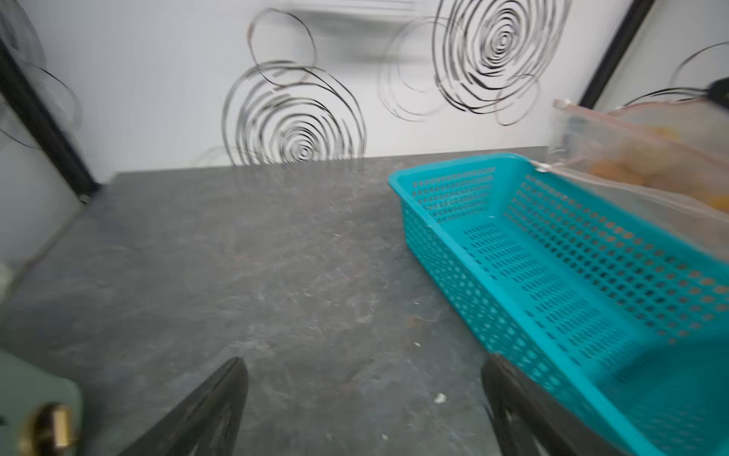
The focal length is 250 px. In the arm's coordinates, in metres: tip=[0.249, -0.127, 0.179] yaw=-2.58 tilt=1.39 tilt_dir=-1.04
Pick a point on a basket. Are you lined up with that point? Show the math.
Basket: at (578, 292)
Where the gripper would land if lowered straight down: below the picture
Gap right in the picture ≈ 0.325 m
Gap up in the picture ≈ 0.188 m
Picture right, in the arm's axes = (cos(yaw), sin(yaw)) = (cos(-2.58), sin(-2.58)) = (-0.846, -0.533)
Picture up, in the arm's axes = (-sin(yaw), cos(yaw)) = (0.533, -0.846)
Move = gap right · picture right + gap up · picture up = 0.325 · (-0.846, -0.533) + 0.188 · (0.533, -0.846) = (-0.175, -0.332) m
Goal = tip + move = (0.249, -0.127) + (-0.175, -0.332) = (0.074, -0.459) m
Distance to move = √((-0.175)² + (-0.332)²) = 0.375 m
Lined up (within 0.02 m)? 0.375 ≥ 0.02, so no
